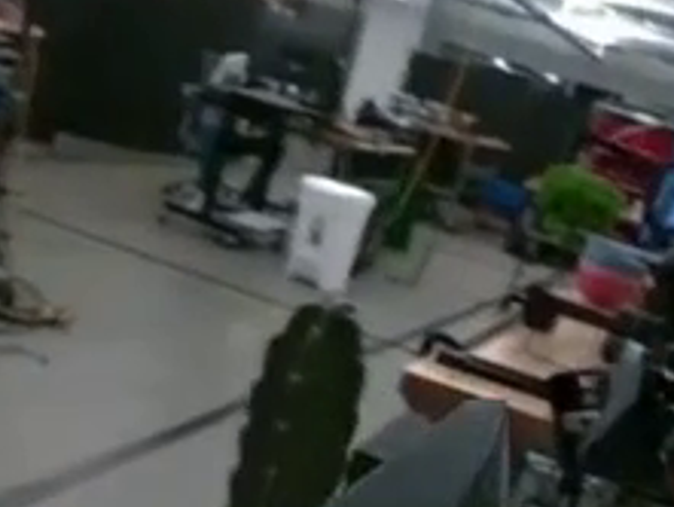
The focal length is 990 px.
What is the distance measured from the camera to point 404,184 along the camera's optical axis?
606.9cm

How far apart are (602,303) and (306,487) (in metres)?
1.791

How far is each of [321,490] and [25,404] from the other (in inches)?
126.50

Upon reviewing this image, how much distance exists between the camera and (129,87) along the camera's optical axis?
6.615m

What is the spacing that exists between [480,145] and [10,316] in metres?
2.749

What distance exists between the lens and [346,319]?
2.065 ft

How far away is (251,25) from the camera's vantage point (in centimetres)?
640.6

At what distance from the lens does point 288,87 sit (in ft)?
20.734

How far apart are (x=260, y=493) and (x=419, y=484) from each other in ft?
1.952

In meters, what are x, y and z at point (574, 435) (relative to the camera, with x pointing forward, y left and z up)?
(0.498, -0.123, -0.094)

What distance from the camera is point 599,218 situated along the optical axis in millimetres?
2567

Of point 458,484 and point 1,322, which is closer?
point 458,484

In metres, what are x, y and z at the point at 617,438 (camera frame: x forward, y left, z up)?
(0.435, -0.127, -0.085)

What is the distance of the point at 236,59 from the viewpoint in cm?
643.1

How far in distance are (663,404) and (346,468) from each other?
0.267 metres

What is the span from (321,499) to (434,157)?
546.4cm

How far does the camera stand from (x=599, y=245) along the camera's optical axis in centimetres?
237.5

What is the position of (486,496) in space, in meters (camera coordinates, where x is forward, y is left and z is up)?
(0.086, -0.013, -0.021)

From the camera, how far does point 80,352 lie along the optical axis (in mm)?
4314
